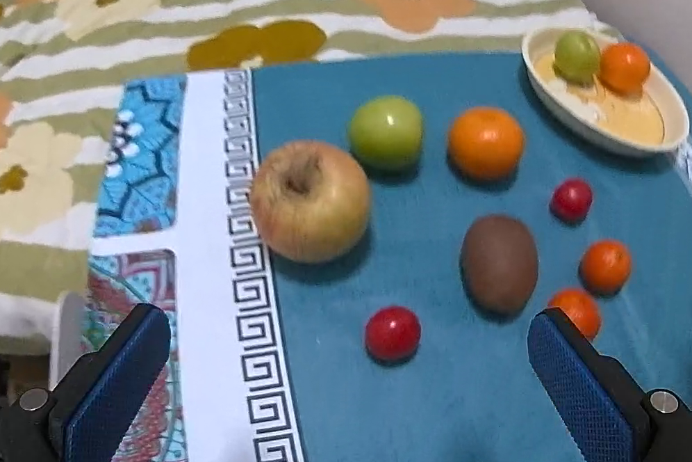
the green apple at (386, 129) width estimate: 5.2 cm
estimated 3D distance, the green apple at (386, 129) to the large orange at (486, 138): 7.2 cm
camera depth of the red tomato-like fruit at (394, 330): 21.4 cm
